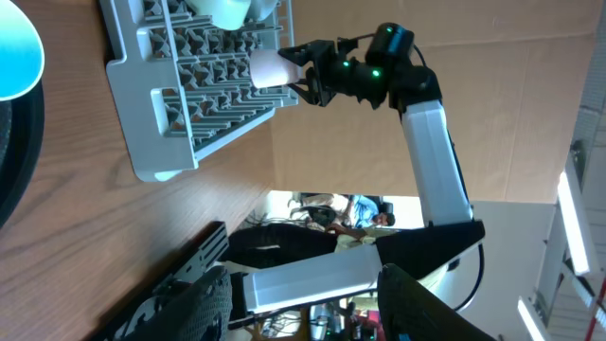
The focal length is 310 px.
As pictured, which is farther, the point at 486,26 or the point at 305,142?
the point at 305,142

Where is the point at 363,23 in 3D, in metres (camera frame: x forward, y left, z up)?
(0.759, -0.144, 0.366)

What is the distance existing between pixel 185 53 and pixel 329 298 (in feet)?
1.454

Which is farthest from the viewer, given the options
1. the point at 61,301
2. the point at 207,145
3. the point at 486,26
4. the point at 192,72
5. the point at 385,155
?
the point at 385,155

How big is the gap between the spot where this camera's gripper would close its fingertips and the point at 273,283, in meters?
0.370

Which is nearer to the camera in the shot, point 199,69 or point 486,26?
point 199,69

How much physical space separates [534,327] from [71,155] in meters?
4.458

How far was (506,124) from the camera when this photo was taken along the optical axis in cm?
75.8

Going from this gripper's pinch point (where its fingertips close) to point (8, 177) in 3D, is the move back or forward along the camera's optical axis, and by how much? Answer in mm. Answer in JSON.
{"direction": "forward", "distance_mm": 189}

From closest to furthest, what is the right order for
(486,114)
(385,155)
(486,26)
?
(486,26), (486,114), (385,155)

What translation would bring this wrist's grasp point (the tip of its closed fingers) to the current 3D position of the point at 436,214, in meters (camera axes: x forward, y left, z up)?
(0.314, -0.176, -0.025)

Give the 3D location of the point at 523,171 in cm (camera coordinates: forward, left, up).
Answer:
(78.5, -56.2, -0.3)

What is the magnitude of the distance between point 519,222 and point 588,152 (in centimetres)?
94.9

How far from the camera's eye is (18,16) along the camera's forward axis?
0.736ft

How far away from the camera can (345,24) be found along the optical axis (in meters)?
0.770

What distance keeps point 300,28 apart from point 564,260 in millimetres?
3693

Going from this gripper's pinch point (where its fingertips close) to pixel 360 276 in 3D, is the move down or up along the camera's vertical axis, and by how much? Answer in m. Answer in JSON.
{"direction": "down", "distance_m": 0.107}

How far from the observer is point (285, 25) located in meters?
0.777

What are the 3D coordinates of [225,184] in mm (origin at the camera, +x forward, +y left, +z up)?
(691, 178, -30)

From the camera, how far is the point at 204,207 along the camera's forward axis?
61.6cm

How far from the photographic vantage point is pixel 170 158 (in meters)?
0.418

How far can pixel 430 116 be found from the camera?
1.432 ft

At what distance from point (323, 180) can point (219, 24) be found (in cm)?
56.6

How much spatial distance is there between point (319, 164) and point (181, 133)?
1.847 feet

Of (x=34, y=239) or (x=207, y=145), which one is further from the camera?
(x=207, y=145)

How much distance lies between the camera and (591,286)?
2933 millimetres

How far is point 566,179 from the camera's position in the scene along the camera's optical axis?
8.805 ft
